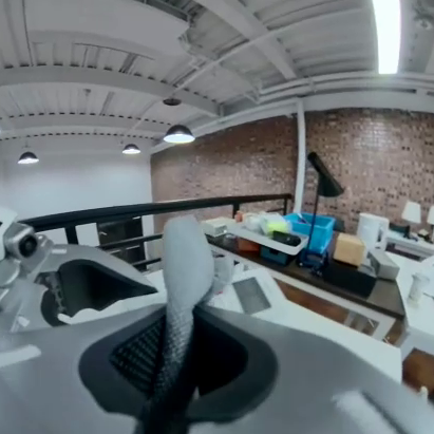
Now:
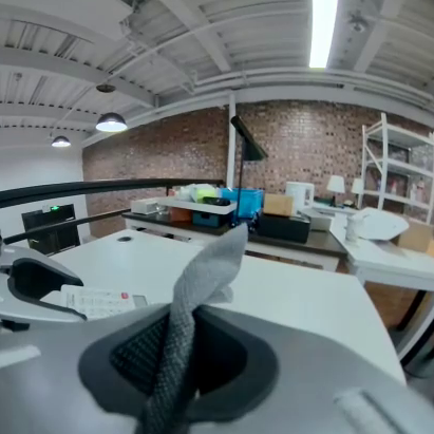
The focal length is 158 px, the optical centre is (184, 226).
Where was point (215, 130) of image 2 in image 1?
[283, 140]
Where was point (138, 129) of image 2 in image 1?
[204, 138]
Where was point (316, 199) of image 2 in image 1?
[390, 226]
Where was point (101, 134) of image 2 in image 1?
[169, 143]
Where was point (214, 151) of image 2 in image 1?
[282, 163]
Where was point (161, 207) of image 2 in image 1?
[228, 232]
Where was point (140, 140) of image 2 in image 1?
[206, 149]
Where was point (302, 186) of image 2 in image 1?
[375, 221]
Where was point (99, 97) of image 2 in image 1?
[166, 109]
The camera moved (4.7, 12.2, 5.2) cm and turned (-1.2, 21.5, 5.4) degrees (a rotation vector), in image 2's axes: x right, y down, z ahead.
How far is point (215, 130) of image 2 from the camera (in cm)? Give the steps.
In image 1: (283, 140)
Lens distortion: too large to triangulate
Depth ≈ 255.4 cm
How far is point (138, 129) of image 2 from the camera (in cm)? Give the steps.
In image 1: (204, 138)
Lens distortion: too large to triangulate
Depth ≈ 342.4 cm
